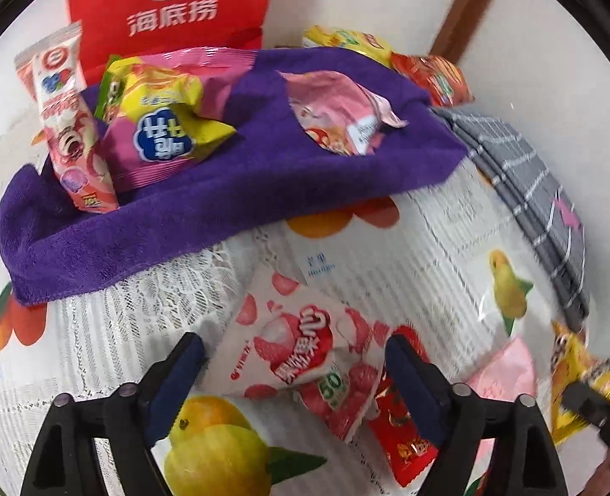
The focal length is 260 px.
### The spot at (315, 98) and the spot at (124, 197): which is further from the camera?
spot at (315, 98)

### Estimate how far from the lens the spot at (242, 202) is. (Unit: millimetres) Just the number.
126

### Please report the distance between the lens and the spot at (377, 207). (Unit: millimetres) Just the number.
176

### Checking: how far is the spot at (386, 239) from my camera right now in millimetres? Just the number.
165

